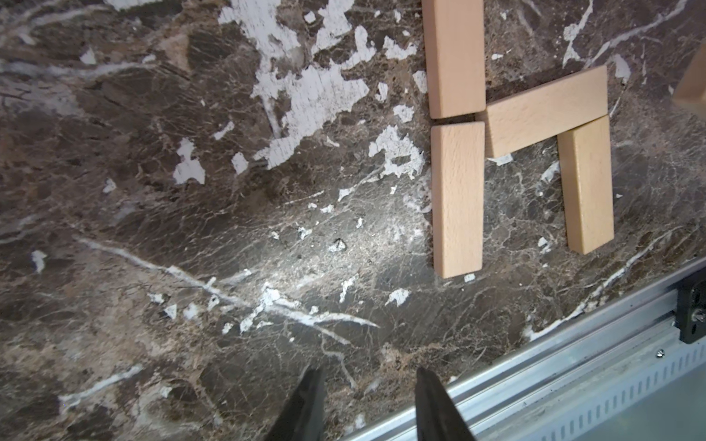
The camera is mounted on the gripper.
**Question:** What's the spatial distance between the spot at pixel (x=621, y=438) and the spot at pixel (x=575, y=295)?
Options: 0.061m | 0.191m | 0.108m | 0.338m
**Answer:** 0.191m

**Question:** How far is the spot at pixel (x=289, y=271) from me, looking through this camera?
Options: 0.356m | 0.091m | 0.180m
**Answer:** 0.180m

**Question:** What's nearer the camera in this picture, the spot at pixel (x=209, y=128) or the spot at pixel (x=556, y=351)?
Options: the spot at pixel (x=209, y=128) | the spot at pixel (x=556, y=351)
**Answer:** the spot at pixel (x=209, y=128)

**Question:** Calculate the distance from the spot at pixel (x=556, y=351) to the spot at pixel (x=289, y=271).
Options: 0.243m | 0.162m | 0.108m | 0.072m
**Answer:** 0.243m

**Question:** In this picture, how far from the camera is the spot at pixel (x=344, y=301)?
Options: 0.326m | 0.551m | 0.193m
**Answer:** 0.193m

